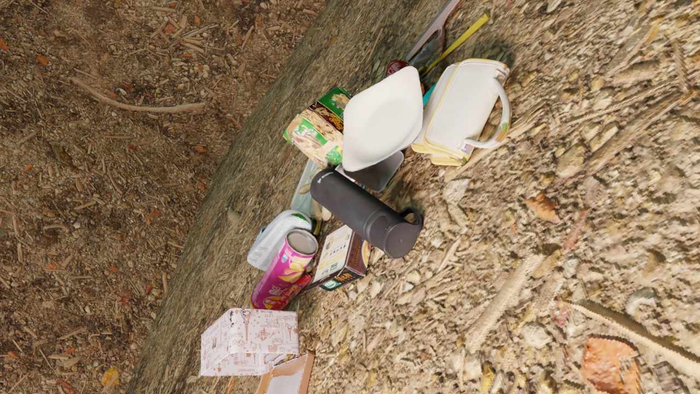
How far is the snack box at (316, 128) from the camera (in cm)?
94.4
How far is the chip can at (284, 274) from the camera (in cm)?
104.7
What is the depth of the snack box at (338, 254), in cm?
88.8
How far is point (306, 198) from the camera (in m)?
1.123
